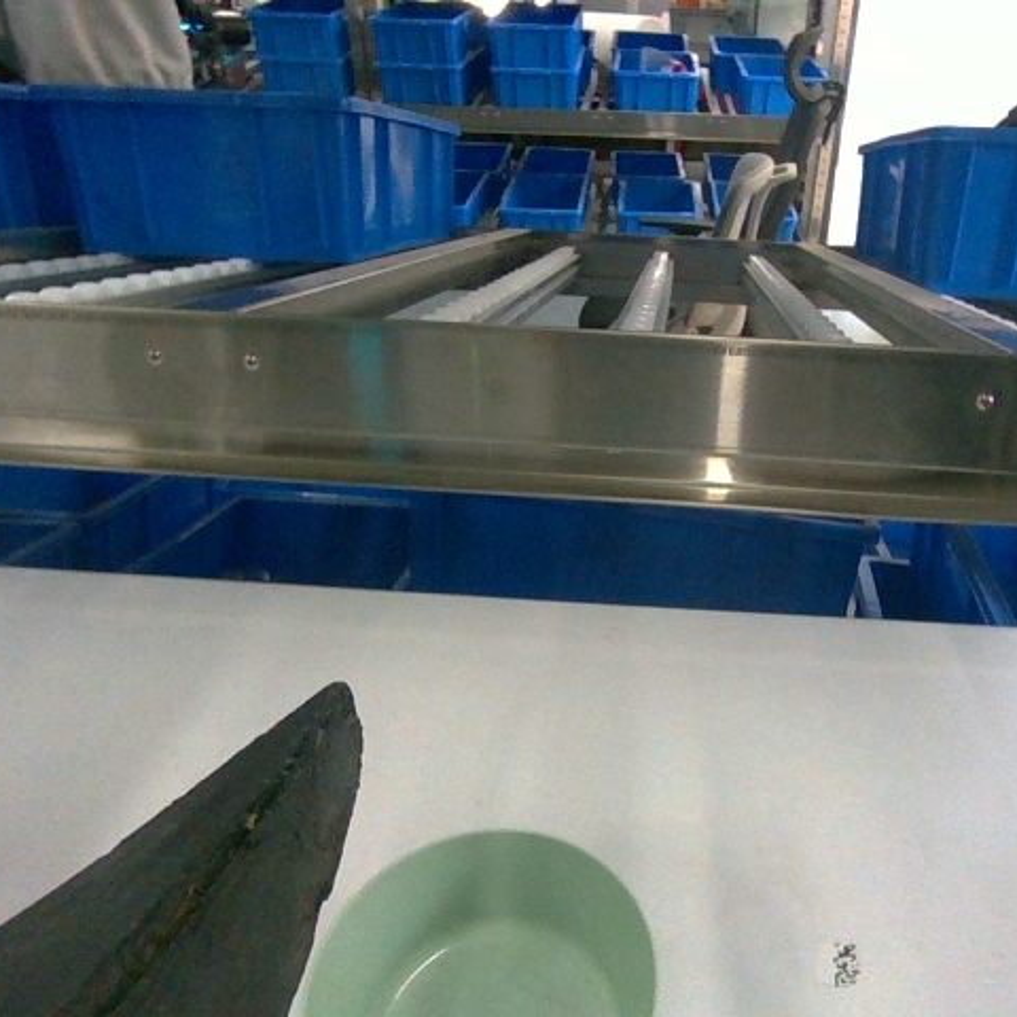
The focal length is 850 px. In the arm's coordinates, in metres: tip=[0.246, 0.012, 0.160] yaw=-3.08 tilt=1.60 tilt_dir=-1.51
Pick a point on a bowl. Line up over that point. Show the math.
Bowl: at (479, 933)
Spot straight below the gripper: below the image
Gap right in the image ≈ -0.070 m
Gap up in the image ≈ 0.145 m
Image right, in the arm's axes = (cos(yaw), sin(yaw)) = (cos(-3.08), sin(-3.08)) = (-0.998, -0.062)
Image up, in the arm's axes = (-sin(yaw), cos(yaw)) = (0.062, -0.998)
Move = gap right × image right + gap up × image up = -0.070 × (-0.998, -0.062) + 0.145 × (0.062, -0.998) = (0.079, -0.140) m
Target = tip + move = (0.246, 0.012) + (0.079, -0.140) = (0.325, -0.128) m
Distance to move = √(0.079² + (-0.140)²) = 0.161 m
Lined up already (within 0.02 m)? 0.161 ≥ 0.02, so no
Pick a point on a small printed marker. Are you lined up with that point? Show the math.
Small printed marker: at (846, 967)
Spot straight below the gripper: below the image
Gap right in the image ≈ 0.079 m
Gap up in the image ≈ 0.138 m
Image right, in the arm's axes = (cos(yaw), sin(yaw)) = (cos(-3.08), sin(-3.08)) = (-0.998, -0.062)
Image up, in the arm's axes = (-sin(yaw), cos(yaw)) = (0.062, -0.998)
Move = gap right × image right + gap up × image up = 0.079 × (-0.998, -0.062) + 0.138 × (0.062, -0.998) = (-0.070, -0.143) m
Target = tip + move = (0.246, 0.012) + (-0.070, -0.143) = (0.176, -0.131) m
Distance to move = √((-0.070)² + (-0.143)²) = 0.159 m
Lined up (within 0.02 m)? 0.159 ≥ 0.02, so no
